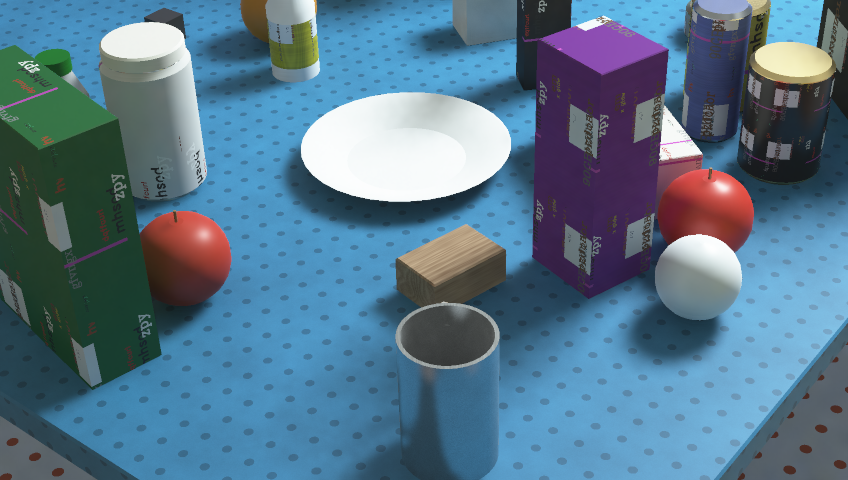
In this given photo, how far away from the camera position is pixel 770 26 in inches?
57.43

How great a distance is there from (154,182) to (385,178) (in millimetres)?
208

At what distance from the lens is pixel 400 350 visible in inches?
33.89

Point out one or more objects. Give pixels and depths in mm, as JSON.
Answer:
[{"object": "box", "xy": [597, 153], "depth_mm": 991}, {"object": "block", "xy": [451, 268], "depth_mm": 1053}]

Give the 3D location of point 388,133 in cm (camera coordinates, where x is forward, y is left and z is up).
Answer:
(128.5, 3.4, 10.3)

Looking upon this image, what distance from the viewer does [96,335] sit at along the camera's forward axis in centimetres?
97.5

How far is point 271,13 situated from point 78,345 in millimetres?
490

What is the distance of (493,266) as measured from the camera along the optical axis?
1073 millimetres

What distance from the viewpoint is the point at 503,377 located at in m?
0.996

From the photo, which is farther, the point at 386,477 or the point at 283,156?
the point at 283,156

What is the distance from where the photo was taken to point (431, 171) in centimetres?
122.7

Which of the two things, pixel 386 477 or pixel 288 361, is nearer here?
pixel 386 477

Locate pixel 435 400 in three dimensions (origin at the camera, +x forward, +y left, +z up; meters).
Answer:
(0.862, -0.007, -0.104)

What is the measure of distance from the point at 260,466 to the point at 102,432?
0.124 metres

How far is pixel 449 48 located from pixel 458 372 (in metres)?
0.658

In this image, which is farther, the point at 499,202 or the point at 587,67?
the point at 499,202

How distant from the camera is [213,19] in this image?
59.50 inches

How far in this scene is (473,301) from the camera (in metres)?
1.072
